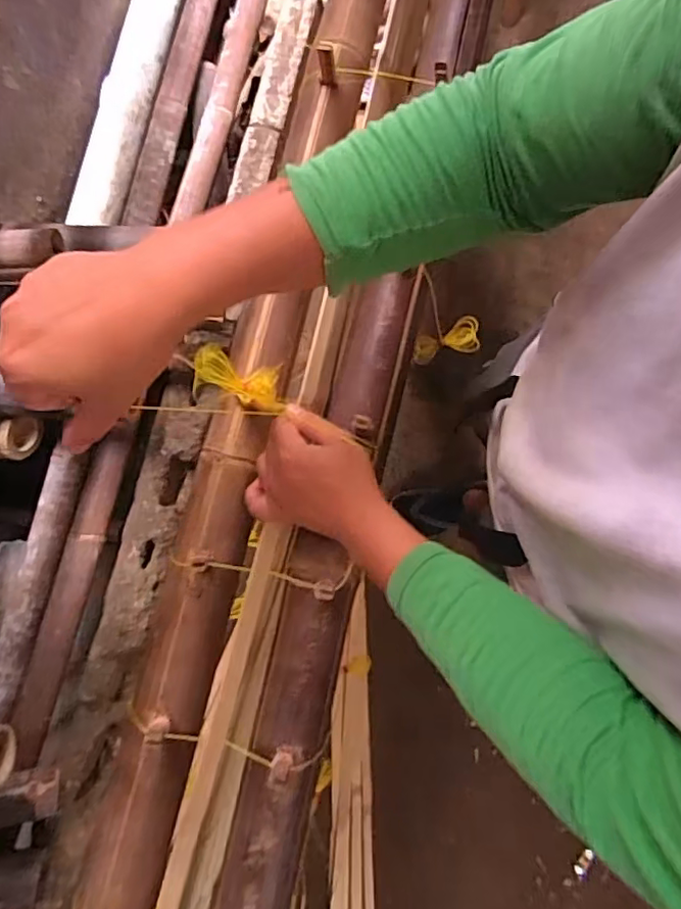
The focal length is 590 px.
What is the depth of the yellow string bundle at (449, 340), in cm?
71.8
